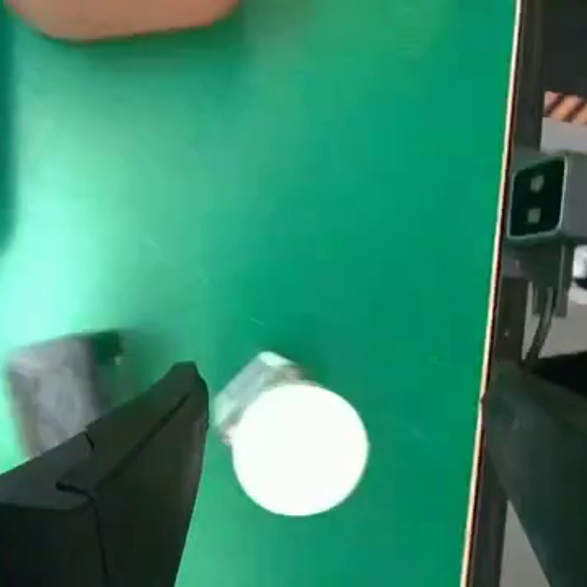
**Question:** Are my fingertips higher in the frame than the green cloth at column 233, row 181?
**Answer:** No.

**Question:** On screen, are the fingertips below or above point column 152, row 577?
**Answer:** Above.

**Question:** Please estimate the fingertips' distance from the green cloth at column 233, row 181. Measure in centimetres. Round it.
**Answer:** Roughly 20cm.

